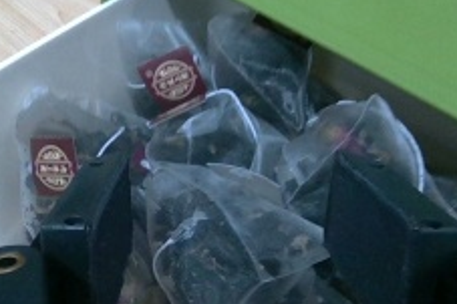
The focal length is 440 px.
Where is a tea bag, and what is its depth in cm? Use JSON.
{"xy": [260, 61], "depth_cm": 13.3}
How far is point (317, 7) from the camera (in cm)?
13.6
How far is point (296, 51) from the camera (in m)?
0.14
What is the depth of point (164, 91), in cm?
16.0
